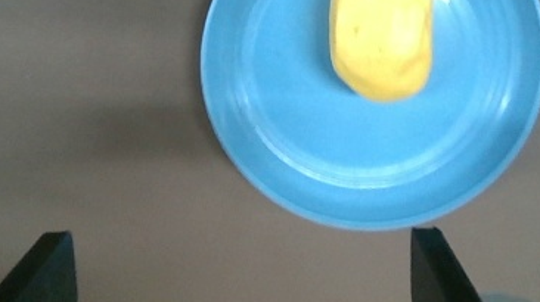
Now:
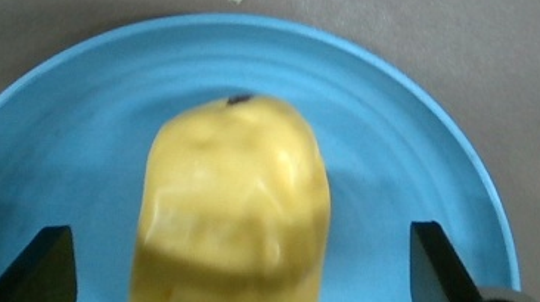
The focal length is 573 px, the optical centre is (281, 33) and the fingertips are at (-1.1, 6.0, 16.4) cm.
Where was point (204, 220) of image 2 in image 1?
out of view
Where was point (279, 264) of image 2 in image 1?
[411, 10]
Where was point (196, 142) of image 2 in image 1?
out of view
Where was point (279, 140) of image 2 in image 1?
out of view
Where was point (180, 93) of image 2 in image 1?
out of view
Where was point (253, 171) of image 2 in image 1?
out of view
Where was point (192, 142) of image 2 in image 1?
out of view
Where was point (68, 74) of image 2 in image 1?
out of view
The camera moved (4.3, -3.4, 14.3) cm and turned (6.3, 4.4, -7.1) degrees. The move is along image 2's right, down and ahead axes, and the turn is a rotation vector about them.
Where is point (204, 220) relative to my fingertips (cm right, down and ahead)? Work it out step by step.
Match in image 1: out of view, so can't triangulate
Estimated depth: about 14.9 cm
Right of the camera = (x - centre x) * depth / focal length = (204 - 281) * 14.9 / 573 = -2.0 cm
Down from the camera = (y - centre y) * depth / focal length = (220 - 33) * 14.9 / 573 = 4.9 cm
Offset = (right, down, depth) - fingertips = (-2.0, 4.9, 14.9) - (-1.1, 6.0, 16.4) = (-0.9, -1.1, -1.5) cm
Would closing now pinch that exact spot? maybe
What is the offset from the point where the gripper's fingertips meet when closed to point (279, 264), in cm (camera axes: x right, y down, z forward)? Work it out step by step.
Match in image 1: (411, 10)
Lens distortion: small
With the camera's turn undone = (411, 10) rotated by (-6.3, -4.4, 7.1) degrees = (364, 86)
Parallax in y = 86 - 264 = -178 px
Pixels from centre = 86 - 33 = 53 px
Depth = (focal length * move down - pixels from centre * move ahead) / parallax = (573 * (-3.4) - 53 * 14.3) / (-178) = (-1948.2 - 757.9) / (-178) = -2706.1 / (-178) = 15.2 cm
Right of the camera = (x - centre x) * depth / focal length = (279 - 281) * 15.2 / 573 = -0.1 cm
Down from the camera = (y - centre y) * depth / focal length = (264 - 33) * 15.2 / 573 = 6.1 cm
Offset = (right, down, depth) - fingertips = (-0.1, 6.1, 15.2) - (-1.1, 6.0, 16.4) = (1.0, 0.1, -1.2) cm
Would closing now pinch that exact spot? yes
